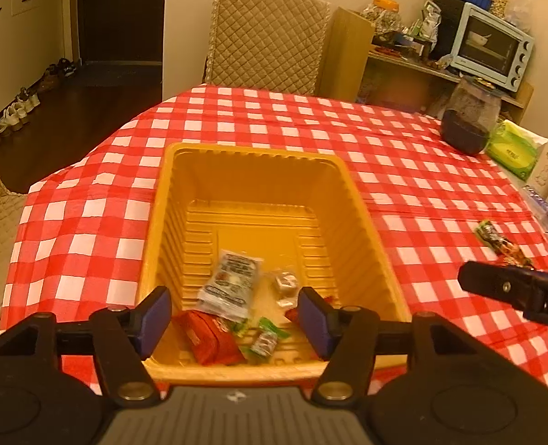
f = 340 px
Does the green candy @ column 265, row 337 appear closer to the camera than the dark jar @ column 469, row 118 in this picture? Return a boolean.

true

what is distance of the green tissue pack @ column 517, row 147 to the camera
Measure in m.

Its depth is about 0.68 m.

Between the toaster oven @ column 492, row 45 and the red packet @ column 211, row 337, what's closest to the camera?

The red packet is closest.

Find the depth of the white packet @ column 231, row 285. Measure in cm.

It's roughly 29 cm from the lens.

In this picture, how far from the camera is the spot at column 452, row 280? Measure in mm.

That's 394 mm.

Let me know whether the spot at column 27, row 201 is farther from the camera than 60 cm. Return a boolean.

false

